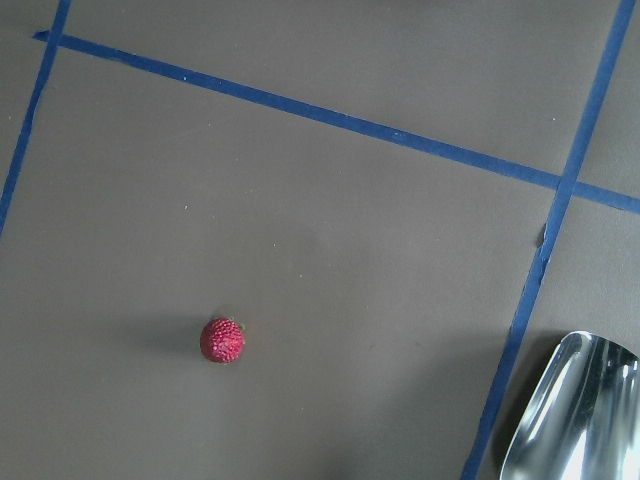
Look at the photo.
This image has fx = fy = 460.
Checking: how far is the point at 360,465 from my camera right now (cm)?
33.6
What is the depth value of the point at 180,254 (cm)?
34.9
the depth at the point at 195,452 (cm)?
34.9
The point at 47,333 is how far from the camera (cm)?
36.1
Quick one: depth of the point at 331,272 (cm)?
33.7
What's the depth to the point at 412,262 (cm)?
33.0
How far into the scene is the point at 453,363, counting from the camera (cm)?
32.8
